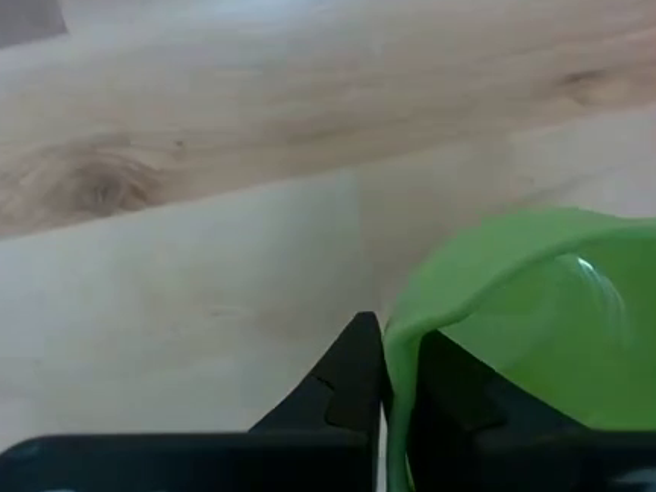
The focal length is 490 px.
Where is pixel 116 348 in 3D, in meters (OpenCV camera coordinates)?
(-0.059, 0.029, 0.138)

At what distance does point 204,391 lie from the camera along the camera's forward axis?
14.3cm

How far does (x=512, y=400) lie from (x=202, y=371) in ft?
0.324

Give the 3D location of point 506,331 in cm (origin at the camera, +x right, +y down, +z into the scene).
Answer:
(4.7, 2.2, 12.7)

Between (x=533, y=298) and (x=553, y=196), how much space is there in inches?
1.15

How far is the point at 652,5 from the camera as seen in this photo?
0.122 m

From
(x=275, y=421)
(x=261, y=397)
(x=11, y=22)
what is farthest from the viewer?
(x=261, y=397)

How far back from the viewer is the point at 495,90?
126 millimetres

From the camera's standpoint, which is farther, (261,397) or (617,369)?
(261,397)

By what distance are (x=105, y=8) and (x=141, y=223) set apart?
52 mm

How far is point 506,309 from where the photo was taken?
0.127 metres

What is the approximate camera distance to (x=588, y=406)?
0.121 m

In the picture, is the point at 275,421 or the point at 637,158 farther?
the point at 637,158

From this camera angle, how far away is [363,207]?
13.2 centimetres

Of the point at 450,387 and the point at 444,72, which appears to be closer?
the point at 450,387

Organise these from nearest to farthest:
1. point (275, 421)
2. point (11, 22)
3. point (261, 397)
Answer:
point (275, 421)
point (11, 22)
point (261, 397)

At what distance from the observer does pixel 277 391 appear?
0.144 m

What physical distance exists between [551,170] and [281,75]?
76mm

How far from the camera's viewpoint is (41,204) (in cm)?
12.7

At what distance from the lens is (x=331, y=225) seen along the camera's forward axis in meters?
0.133

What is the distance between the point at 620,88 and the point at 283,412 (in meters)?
0.122

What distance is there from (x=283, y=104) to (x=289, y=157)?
13mm

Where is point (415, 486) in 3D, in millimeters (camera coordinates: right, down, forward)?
(15, 42, 85)
